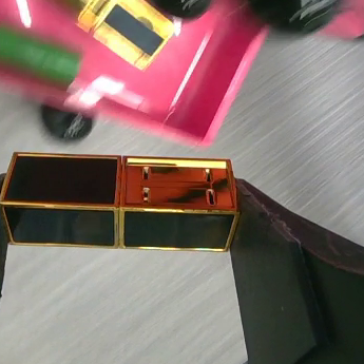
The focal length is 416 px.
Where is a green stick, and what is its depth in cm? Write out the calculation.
Location: (11, 52)
Opposite edges: (1, 68), (15, 29)
Span in pixels = √((15 − 1)² + (68 − 29)²) = 41 px
Real span ≈ 2.1 cm
Distance = focal length × real span / span in pixels = 416 × 2.1 / 41 = 21.3 cm
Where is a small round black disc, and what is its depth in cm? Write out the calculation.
Location: (66, 121)
Opposite edges: (41, 120), (91, 131)
Span in pixels = √((91 − 41)² + (131 − 120)²) = 51 px
Real span ≈ 2.6 cm
Distance = focal length × real span / span in pixels = 416 × 2.6 / 51 = 21.2 cm
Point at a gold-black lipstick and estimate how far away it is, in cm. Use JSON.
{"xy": [118, 203], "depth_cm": 12.4}
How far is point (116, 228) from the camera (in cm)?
12.9
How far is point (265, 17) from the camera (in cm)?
9.9
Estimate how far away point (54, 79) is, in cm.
21.2
